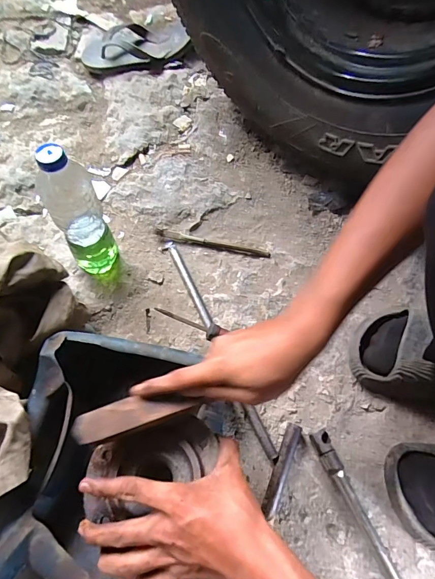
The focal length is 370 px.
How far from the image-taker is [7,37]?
78.6 centimetres

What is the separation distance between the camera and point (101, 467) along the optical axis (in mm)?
384

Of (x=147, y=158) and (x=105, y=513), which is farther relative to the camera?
(x=147, y=158)

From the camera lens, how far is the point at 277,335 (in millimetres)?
350

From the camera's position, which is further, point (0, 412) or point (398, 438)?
point (398, 438)

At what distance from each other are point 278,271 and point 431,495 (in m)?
0.340

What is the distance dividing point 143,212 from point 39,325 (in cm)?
25.8

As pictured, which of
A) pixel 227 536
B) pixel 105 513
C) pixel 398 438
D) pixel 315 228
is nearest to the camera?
pixel 227 536

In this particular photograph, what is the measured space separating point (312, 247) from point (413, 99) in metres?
0.252

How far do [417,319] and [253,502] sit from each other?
0.324 meters

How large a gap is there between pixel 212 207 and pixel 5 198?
1.149 ft

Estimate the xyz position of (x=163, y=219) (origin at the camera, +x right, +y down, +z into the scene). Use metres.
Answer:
(-0.090, -0.118, 0.625)

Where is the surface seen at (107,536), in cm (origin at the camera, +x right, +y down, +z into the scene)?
(-9.5, 21.5, 33.6)

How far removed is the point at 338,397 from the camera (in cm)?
51.2

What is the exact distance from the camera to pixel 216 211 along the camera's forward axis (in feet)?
2.070

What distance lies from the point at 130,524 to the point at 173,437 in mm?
85

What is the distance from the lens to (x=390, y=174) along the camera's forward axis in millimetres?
314

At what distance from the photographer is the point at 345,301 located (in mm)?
330

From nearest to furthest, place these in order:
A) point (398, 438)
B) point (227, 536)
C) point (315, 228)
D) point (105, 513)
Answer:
point (227, 536), point (105, 513), point (398, 438), point (315, 228)

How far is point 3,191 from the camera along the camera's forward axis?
2.062ft

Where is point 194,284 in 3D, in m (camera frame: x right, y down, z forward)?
(-0.036, -0.009, 0.578)

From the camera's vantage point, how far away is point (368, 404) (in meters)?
0.514

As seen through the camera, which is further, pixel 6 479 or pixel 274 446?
pixel 274 446
